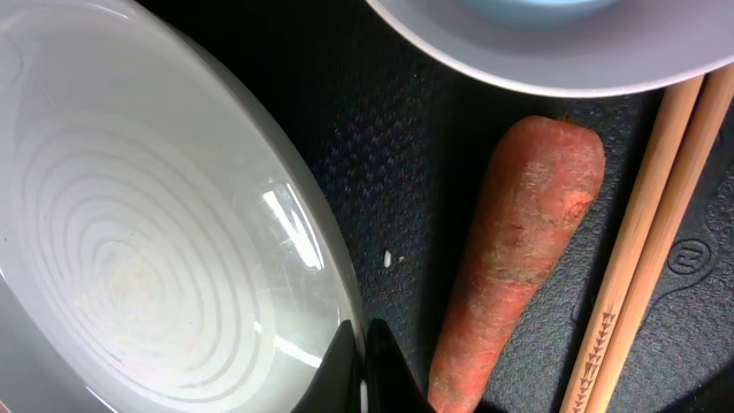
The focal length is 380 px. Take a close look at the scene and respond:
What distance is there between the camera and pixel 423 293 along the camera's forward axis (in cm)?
14.8

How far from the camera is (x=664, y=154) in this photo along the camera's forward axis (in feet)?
0.39

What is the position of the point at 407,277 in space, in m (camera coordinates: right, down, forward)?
(0.016, 0.028, 0.146)

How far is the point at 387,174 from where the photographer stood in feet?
0.44

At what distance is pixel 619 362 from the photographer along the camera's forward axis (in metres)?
0.14

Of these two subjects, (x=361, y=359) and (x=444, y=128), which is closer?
(x=361, y=359)

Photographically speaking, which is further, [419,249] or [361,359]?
[419,249]

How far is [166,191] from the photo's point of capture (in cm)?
12.1

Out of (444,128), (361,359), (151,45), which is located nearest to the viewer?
(361,359)

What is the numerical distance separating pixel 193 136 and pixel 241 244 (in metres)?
0.04

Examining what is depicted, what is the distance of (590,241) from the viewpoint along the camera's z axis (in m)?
0.13

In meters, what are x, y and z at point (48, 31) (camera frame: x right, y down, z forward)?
(-0.095, -0.052, 0.111)

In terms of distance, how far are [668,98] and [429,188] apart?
0.08 meters

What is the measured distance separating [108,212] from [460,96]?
12.6 cm

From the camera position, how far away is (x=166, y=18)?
0.13 m

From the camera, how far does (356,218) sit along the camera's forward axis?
14.1cm

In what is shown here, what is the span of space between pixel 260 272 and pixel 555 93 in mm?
96

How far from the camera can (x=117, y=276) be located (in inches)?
5.34

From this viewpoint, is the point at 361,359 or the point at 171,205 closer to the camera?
the point at 361,359

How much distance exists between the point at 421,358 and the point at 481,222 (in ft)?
0.24

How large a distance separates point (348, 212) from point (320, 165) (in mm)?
20

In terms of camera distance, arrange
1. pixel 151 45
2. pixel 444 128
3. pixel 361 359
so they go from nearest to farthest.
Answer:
pixel 361 359 → pixel 151 45 → pixel 444 128

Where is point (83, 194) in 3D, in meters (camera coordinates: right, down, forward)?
(-0.098, -0.004, 0.128)
